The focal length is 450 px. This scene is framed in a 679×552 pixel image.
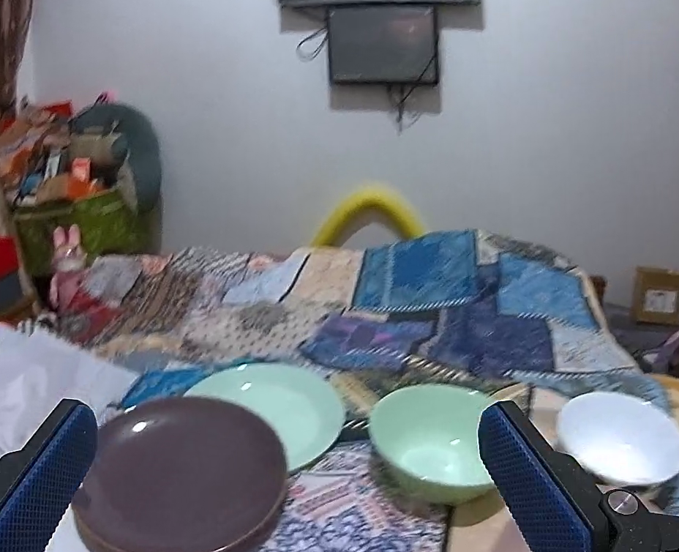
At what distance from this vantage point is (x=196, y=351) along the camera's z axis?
731 mm

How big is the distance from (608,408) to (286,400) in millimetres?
362

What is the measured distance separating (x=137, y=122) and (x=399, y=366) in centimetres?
161.1

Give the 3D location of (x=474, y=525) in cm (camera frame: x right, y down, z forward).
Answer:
(11.5, 19.9, 31.6)

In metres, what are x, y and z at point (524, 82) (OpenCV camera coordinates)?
(0.691, -0.697, 1.447)

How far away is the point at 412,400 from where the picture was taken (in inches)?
16.87

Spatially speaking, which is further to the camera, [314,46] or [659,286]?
[314,46]

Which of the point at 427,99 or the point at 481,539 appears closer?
the point at 481,539

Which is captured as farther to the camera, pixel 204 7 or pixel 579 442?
pixel 204 7

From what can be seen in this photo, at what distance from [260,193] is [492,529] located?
1.63 metres

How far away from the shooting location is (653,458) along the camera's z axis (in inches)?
13.55

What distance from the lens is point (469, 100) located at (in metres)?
1.51

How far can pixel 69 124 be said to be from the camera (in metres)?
1.66

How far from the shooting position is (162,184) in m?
1.84

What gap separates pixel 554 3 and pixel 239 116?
131.4cm

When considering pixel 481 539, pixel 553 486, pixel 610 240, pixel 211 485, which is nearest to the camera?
pixel 553 486

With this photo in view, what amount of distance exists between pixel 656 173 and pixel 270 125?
5.129 feet

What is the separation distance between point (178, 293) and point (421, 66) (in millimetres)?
1097

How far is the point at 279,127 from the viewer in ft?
5.51

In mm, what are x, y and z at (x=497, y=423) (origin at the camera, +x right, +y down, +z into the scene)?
(43, 39, 112)

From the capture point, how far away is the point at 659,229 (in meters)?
1.51

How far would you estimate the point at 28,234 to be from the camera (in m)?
1.48

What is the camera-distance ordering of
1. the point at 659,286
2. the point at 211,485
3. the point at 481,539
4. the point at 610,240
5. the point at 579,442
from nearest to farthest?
1. the point at 481,539
2. the point at 211,485
3. the point at 579,442
4. the point at 659,286
5. the point at 610,240
